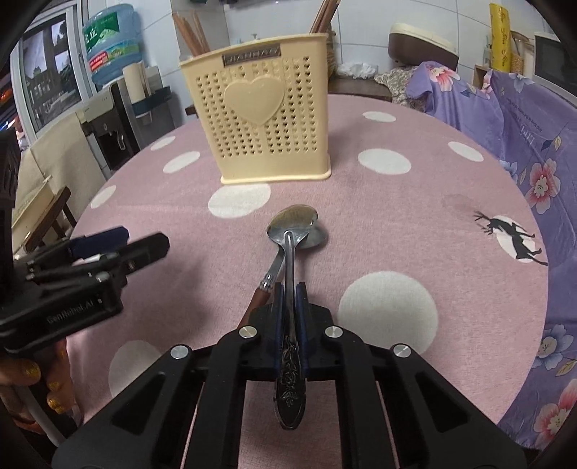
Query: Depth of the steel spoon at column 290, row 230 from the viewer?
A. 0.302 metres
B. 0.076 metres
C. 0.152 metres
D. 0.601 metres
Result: C. 0.152 metres
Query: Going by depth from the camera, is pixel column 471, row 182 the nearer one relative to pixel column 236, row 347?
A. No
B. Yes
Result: A. No
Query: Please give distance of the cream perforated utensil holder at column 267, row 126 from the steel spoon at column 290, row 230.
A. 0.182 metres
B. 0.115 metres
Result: B. 0.115 metres
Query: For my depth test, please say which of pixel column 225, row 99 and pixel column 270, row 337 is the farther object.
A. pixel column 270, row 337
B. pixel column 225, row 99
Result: B. pixel column 225, row 99
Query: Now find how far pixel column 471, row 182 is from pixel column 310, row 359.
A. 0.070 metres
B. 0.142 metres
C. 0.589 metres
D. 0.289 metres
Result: D. 0.289 metres
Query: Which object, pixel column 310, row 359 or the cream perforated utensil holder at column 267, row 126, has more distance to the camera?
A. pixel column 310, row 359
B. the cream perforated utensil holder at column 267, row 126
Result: B. the cream perforated utensil holder at column 267, row 126
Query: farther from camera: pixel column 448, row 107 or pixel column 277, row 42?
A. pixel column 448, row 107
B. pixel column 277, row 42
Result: A. pixel column 448, row 107
